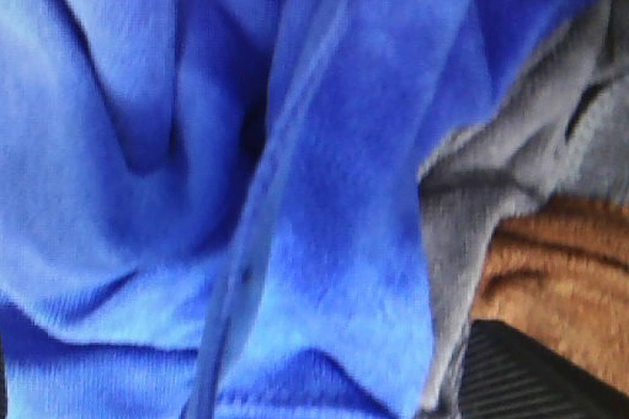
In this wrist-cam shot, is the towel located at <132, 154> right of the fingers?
Nope
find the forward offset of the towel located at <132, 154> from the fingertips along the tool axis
0.033 metres along the approach axis.
